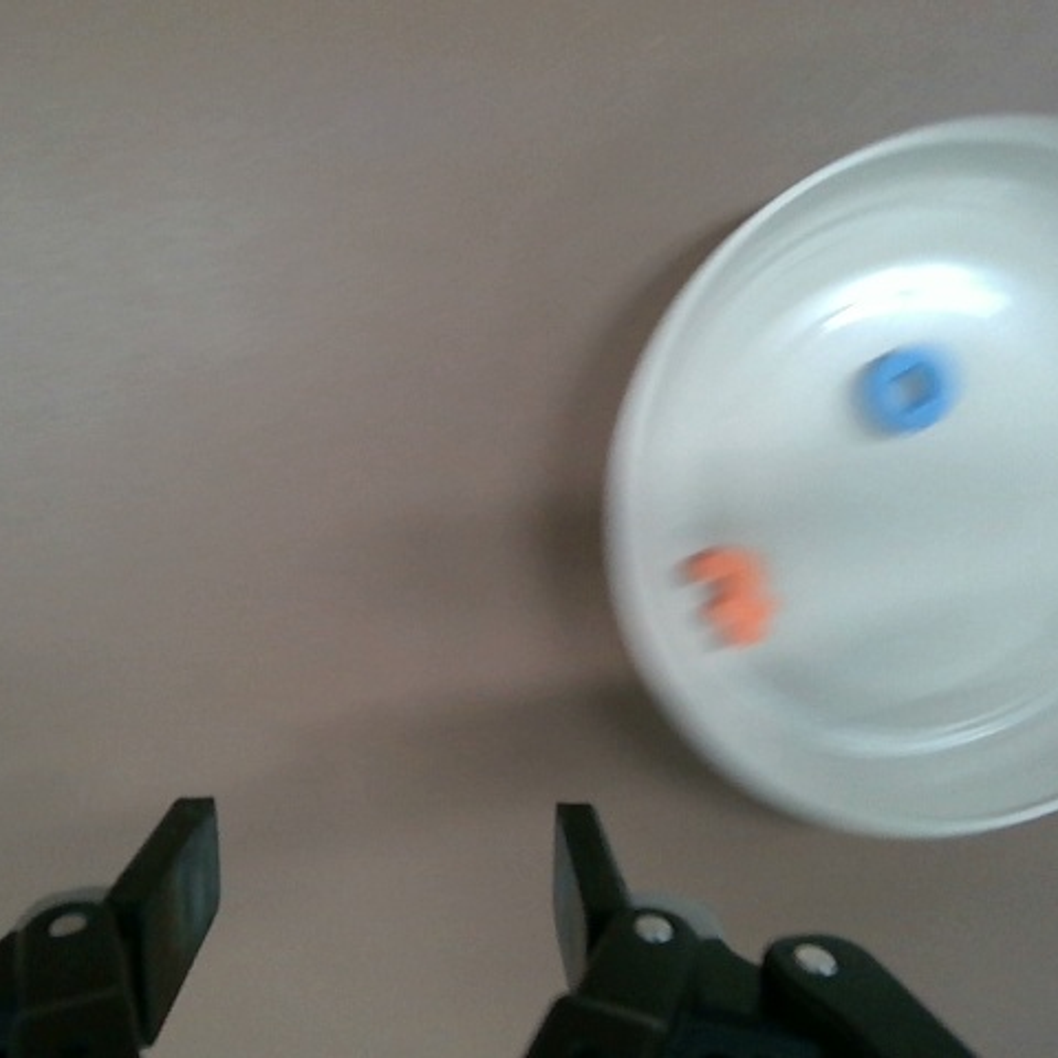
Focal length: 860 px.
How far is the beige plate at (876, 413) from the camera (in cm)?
24.2
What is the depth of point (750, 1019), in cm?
10.2
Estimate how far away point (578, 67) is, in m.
0.240
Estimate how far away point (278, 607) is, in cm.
26.1
